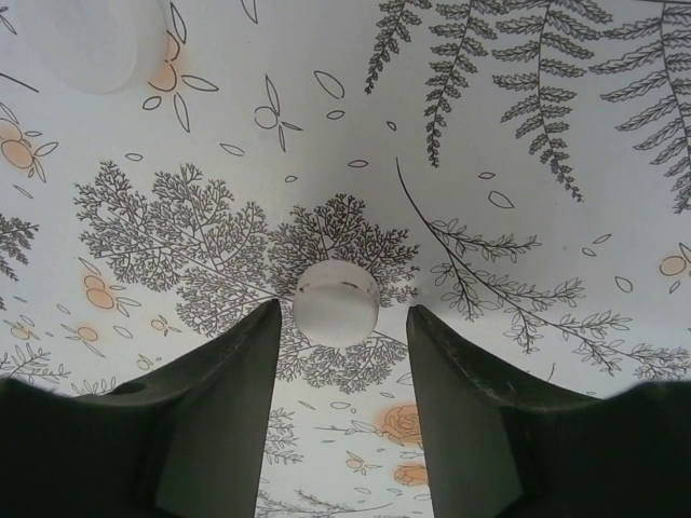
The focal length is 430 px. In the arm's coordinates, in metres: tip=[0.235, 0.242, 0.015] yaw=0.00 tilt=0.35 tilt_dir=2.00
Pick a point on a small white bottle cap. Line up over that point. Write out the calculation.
Small white bottle cap: at (336, 303)
Where the gripper would land: (342, 311)
Offset right in the picture ≈ 0.000 m
Offset up in the picture ≈ 0.011 m
Picture right, in the arm's axes = (cos(yaw), sin(yaw)) = (cos(0.00), sin(0.00)) = (1.000, 0.000)
Picture up, in the arm's axes = (-sin(yaw), cos(yaw)) = (0.000, 1.000)
Move = offset right · picture right + offset up · picture up = 0.000 · (1.000, 0.000) + 0.011 · (0.000, 1.000) = (0.000, 0.011) m
New position = tip + move = (0.235, 0.242) + (0.000, 0.011) = (0.235, 0.253) m
Length of the move = √(0.000² + 0.011²) = 0.011 m
Lined up already (within 0.02 m)? 0.011 < 0.02, so yes
